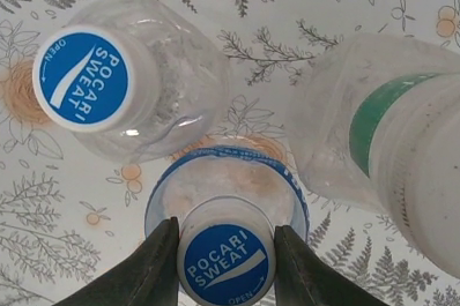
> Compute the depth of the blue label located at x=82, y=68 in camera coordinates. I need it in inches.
Looks like 4.8 in.
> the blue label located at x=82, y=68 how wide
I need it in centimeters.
I'd say 2.4 cm.
